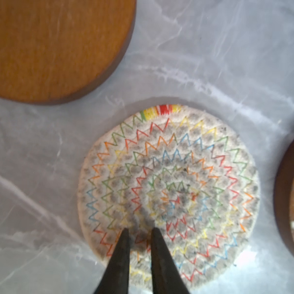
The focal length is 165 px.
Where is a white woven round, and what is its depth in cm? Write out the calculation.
Pixel: (168, 193)
Endpoints: (94, 253), (244, 146)
Apparent span = sqrt((244 - 94)**2 + (253 - 146)**2) = 184 px
Real span ~ 10.5 cm
Depth = focal length * real span / apparent span = 165 * 10.5 / 184 = 9.4 cm
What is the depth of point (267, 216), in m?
0.105
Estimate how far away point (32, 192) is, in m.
0.100
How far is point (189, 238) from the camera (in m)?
0.097
